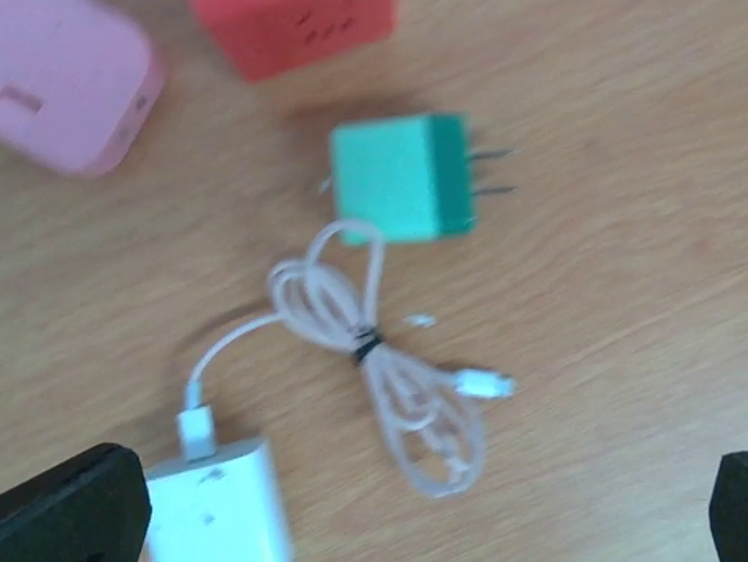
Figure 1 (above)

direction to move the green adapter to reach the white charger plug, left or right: left
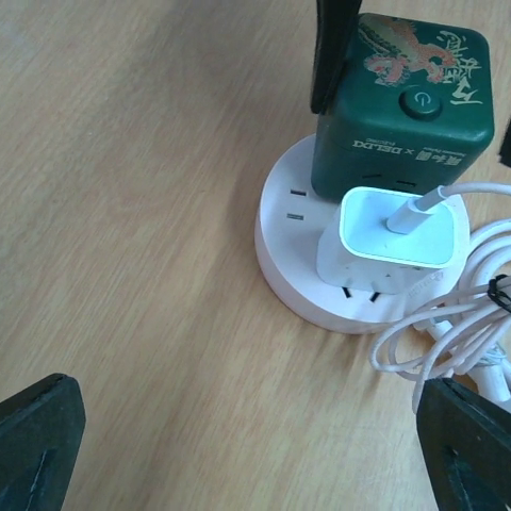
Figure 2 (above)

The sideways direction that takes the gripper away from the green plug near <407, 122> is left.
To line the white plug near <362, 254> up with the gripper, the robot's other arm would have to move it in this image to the left.
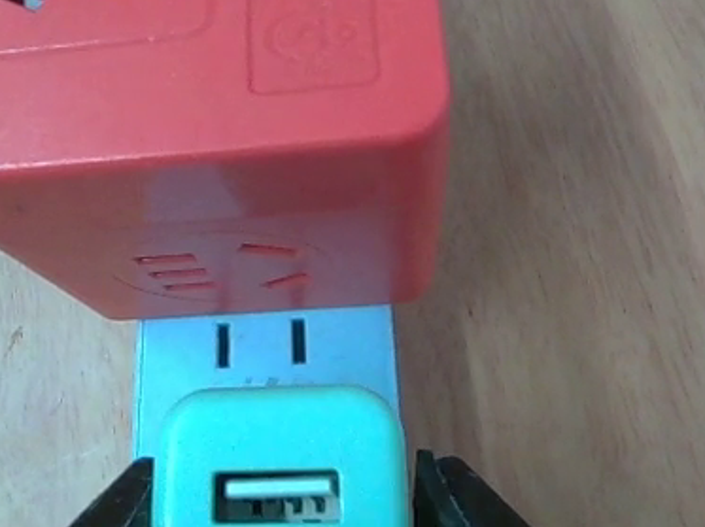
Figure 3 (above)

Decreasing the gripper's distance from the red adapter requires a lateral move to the left.
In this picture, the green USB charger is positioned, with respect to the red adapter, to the right.
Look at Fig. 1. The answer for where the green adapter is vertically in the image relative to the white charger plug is up.
